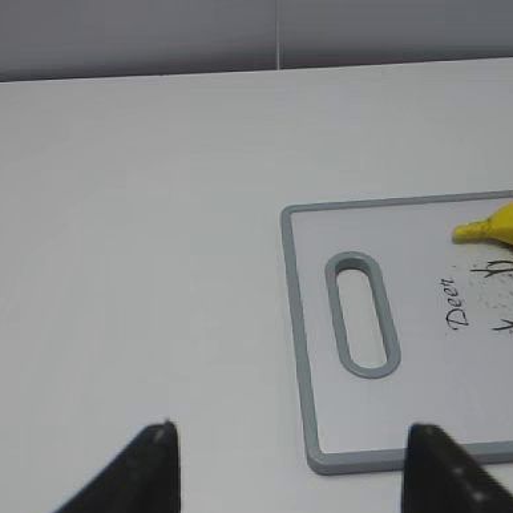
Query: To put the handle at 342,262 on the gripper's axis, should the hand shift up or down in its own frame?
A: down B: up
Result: A
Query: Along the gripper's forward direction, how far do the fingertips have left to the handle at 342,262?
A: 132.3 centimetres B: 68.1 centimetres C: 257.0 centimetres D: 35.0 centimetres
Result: D
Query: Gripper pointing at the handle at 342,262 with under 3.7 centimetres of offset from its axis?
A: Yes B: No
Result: B
